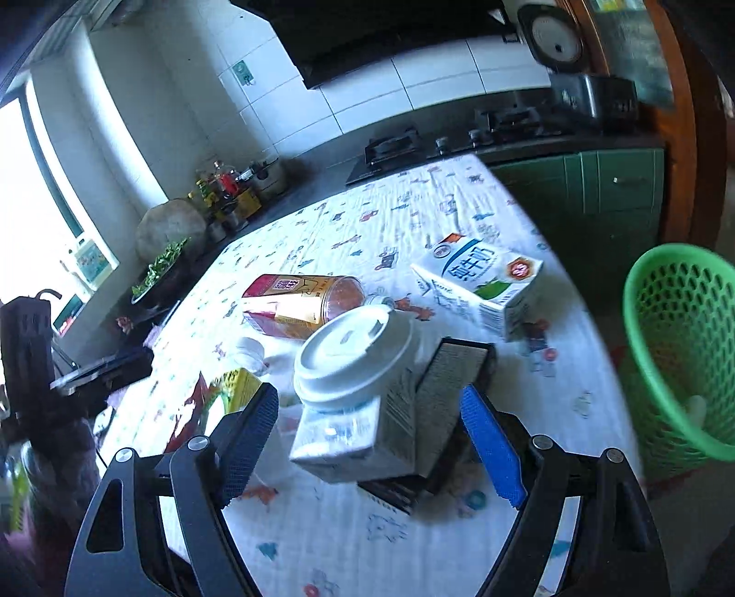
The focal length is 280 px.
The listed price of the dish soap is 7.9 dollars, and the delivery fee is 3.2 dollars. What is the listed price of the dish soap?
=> 7.9 dollars
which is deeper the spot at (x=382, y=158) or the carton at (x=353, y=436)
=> spot at (x=382, y=158)
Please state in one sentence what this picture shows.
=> The picture shows a robotic gripper positioned over a cloth-covered table holding assorted packages and containers in a kitchen.
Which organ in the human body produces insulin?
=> The pancreas
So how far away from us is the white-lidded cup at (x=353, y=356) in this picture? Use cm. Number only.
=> 15.6
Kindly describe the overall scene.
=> A table with a patterned white cloth stands in a kitchen and holds a bottle, cartons, a white lid and other packaging. Behind it are a dark counter with a gas stove, green cabinets and a tiled wall, while a green perforated basket stands to the right. The dark jaws of a gripper with blue pads extend into the foreground, and daylight enters from a window on the left.
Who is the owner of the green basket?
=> The photo cannot tell.
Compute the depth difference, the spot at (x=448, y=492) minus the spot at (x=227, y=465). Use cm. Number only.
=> 7.8
